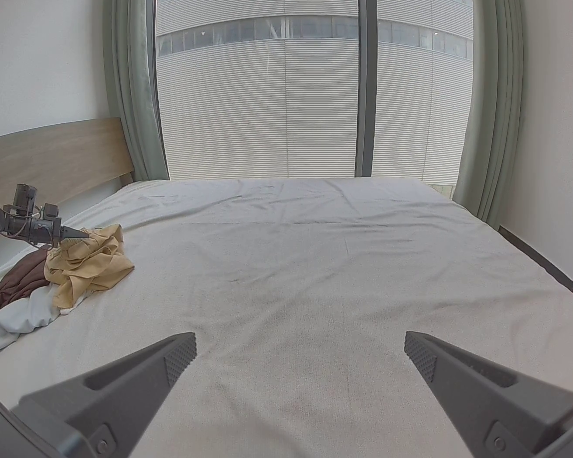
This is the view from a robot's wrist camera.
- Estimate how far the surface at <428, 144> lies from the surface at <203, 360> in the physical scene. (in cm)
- My estimate is 160.5cm.
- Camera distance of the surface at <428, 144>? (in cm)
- Close to 125.6cm.
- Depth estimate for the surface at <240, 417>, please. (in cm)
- Estimated at 25.1cm.
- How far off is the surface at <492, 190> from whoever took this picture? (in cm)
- It's 116.3cm away.
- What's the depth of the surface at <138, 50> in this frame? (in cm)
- Somewhere near 101.7cm.
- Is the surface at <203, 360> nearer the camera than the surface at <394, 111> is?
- Yes
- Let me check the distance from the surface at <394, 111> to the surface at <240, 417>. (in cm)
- My estimate is 154.6cm.
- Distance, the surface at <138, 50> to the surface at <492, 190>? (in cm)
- That's roughly 248.4cm.
